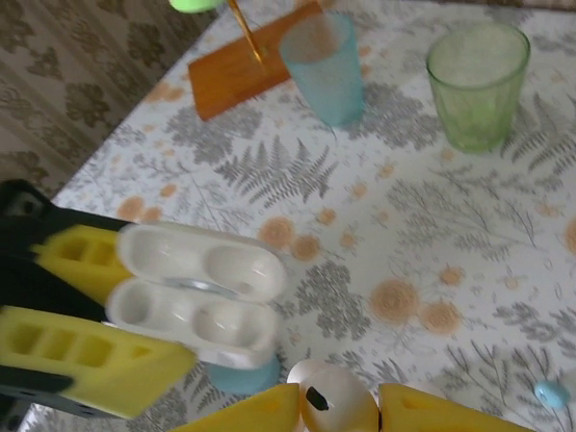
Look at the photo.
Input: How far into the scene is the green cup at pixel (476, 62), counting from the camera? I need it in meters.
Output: Its depth is about 0.374 m.
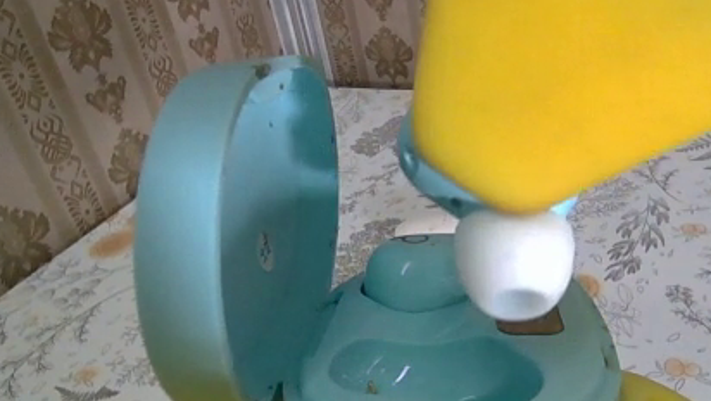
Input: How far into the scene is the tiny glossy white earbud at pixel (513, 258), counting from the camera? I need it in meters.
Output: Its depth is about 0.068 m.
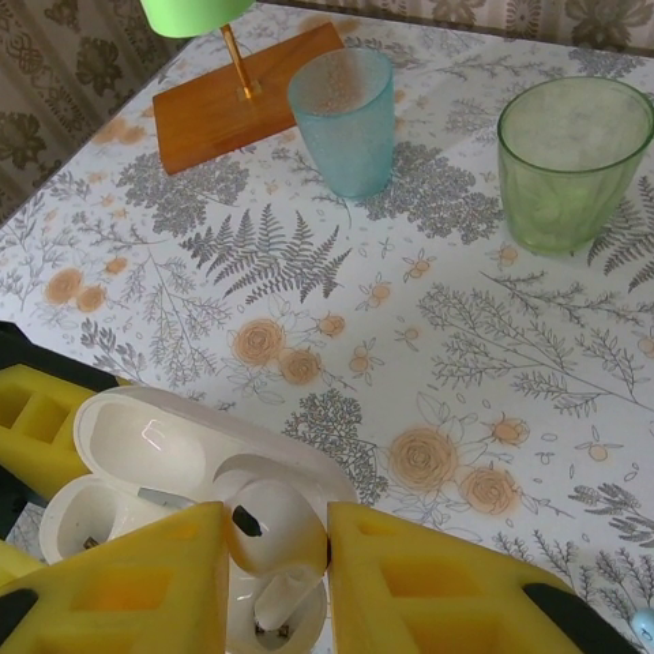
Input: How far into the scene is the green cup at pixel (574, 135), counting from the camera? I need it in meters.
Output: Its depth is about 0.345 m.
